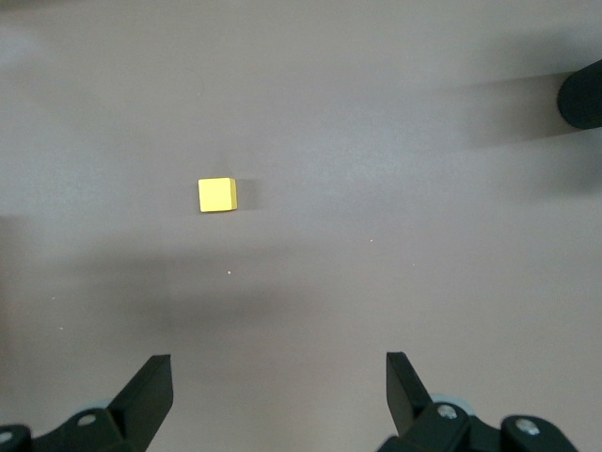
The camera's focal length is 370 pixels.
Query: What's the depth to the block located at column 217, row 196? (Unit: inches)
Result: around 22.0 in
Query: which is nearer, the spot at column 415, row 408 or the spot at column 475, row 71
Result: the spot at column 415, row 408
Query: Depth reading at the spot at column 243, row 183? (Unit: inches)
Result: around 23.9 in
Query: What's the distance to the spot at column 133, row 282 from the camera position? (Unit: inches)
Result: around 24.6 in
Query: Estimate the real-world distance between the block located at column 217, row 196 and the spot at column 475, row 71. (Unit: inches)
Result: around 18.1 in
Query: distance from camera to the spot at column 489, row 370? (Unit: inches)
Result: around 24.6 in
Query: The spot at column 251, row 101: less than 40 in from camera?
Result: yes
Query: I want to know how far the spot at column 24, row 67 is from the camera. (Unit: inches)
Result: around 23.6 in
